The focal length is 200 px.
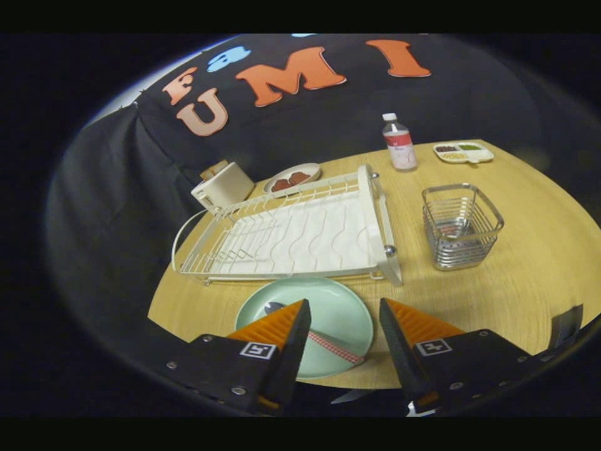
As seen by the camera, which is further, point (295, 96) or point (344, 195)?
point (295, 96)

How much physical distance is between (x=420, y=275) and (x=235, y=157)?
84.3cm

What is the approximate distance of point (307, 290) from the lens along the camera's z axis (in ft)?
0.949

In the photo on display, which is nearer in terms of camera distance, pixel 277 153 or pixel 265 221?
pixel 265 221

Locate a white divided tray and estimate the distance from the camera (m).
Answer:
[463, 152], 0.381 m

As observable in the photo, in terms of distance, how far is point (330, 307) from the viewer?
0.822 feet

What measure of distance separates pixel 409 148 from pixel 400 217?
0.203m

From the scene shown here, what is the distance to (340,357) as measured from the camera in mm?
187

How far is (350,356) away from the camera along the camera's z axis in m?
0.179

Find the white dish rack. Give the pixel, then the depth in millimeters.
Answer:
(292, 235), 431 millimeters

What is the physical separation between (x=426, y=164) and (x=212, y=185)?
0.613m

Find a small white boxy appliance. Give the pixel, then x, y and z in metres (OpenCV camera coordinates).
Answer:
[223,186], at (-0.253, -0.143, 0.628)

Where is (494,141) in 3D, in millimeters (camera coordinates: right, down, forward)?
(666, -367, 418)

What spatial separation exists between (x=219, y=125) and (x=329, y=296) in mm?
834

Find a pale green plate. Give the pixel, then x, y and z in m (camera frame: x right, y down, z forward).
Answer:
(340, 313), at (0.047, 0.129, 0.237)

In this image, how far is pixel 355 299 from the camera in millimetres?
235

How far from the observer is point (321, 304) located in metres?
0.261

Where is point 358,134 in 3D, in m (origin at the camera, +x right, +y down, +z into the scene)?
(0.183, -0.356, 0.616)

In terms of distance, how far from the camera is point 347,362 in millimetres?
178

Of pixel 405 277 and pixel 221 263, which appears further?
pixel 221 263

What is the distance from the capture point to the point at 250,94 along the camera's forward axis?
22.96 inches

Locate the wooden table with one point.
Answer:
(531, 263)

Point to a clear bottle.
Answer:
(399, 143)
